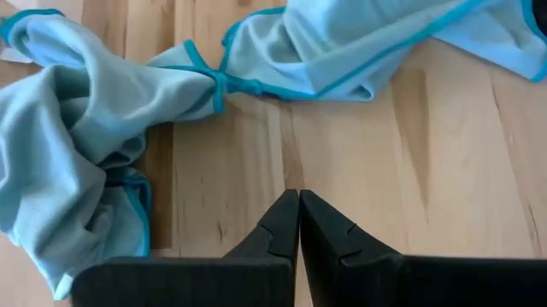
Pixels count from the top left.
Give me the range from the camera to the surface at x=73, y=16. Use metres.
The camera is separated from the surface at x=73, y=16 by 0.254 m.
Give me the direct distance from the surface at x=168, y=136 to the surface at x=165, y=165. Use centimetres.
Straight-line distance, the surface at x=168, y=136 to the surface at x=165, y=165: 2.4 cm.
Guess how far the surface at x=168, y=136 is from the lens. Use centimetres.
The depth of the surface at x=168, y=136 is 22.7 cm.
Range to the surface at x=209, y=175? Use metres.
The z-distance from the camera to the surface at x=209, y=175 is 0.219 m.
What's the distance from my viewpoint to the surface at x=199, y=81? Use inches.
The depth of the surface at x=199, y=81 is 6.9 in.
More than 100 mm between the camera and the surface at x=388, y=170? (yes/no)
yes
